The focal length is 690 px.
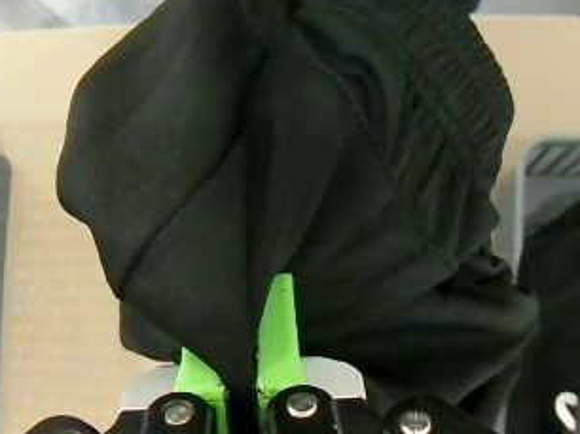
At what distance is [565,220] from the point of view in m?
0.462

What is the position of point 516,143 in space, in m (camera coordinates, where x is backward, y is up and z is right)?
(-0.571, 0.061, 0.195)

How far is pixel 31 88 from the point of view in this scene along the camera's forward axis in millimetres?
627

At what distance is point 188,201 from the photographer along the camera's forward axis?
124 millimetres

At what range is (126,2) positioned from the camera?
60.70 inches

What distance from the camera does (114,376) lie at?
597 millimetres

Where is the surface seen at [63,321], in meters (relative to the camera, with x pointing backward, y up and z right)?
(-0.606, -0.098, -0.206)

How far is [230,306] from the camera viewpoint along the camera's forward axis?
12.3 centimetres

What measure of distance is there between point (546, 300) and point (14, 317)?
1.533 feet

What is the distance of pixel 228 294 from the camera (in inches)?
4.84

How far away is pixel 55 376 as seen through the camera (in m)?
0.603
